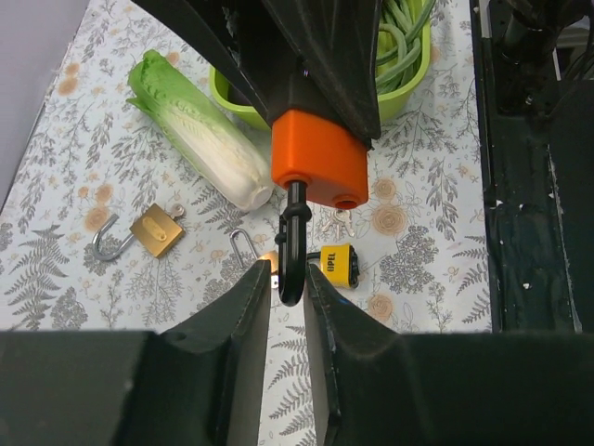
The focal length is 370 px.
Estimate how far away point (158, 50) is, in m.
0.633
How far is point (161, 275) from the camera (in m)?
0.474
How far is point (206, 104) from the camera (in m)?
0.479
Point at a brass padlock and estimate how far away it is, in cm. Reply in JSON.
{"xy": [156, 229], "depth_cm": 48.1}
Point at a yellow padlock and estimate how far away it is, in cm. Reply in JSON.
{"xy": [336, 265], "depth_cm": 40.3}
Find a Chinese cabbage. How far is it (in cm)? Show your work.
Pixel: (200, 139)
Opposite edges: (180, 153), (221, 111)
Size in the image = √((221 − 180)² + (153 − 111)²) = 59 px
Physical size ≈ 7.6 cm
Distance from the camera = focal length × physical size / size in the image = 370 × 7.6 / 59 = 47.7 cm
